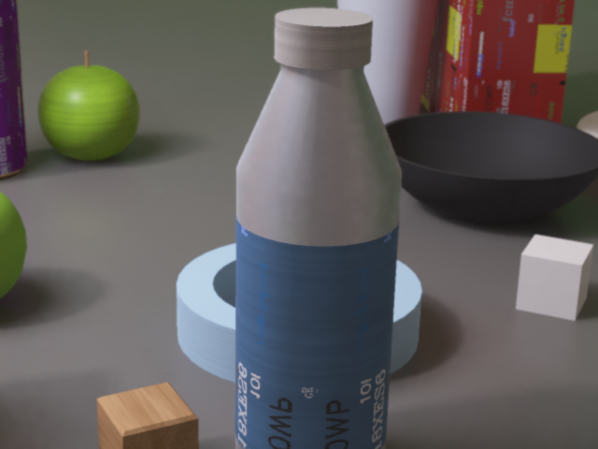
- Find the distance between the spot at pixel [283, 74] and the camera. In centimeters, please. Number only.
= 34.4
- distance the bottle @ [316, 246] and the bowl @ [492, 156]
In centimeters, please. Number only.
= 38.0
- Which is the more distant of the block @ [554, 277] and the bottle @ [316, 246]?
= block
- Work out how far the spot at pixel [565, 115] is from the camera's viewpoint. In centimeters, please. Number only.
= 85.2
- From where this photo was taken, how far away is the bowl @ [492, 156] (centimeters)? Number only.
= 70.0
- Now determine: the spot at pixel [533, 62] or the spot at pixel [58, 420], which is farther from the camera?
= spot at pixel [533, 62]
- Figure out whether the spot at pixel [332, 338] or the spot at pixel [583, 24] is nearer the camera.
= spot at pixel [332, 338]
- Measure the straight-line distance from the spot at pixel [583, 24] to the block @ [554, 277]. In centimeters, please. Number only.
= 74.3
